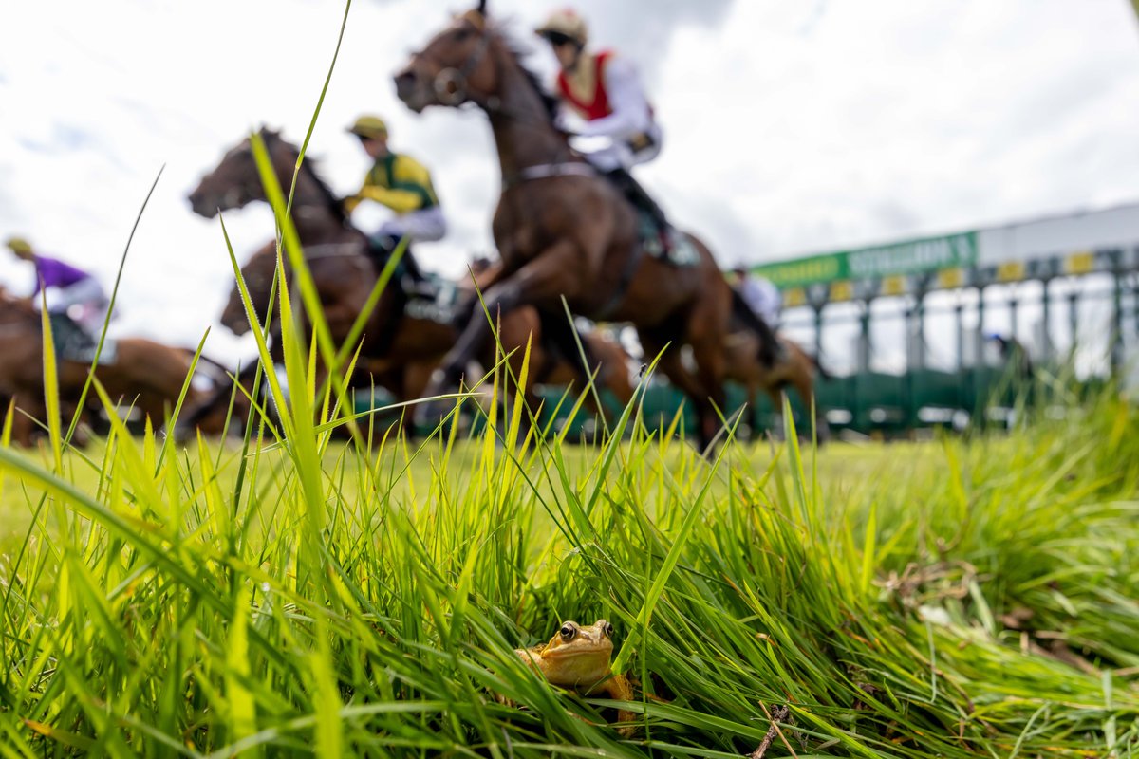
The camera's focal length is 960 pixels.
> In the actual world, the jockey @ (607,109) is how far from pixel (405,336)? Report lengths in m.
1.45
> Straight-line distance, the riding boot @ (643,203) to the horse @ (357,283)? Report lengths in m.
1.28
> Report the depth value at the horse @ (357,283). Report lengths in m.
4.18
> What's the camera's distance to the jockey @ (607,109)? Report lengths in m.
4.24
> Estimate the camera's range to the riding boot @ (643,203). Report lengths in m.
4.04
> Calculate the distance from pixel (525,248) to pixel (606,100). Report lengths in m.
0.98
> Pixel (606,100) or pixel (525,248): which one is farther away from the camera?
pixel (606,100)
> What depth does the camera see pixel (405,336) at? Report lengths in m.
4.68
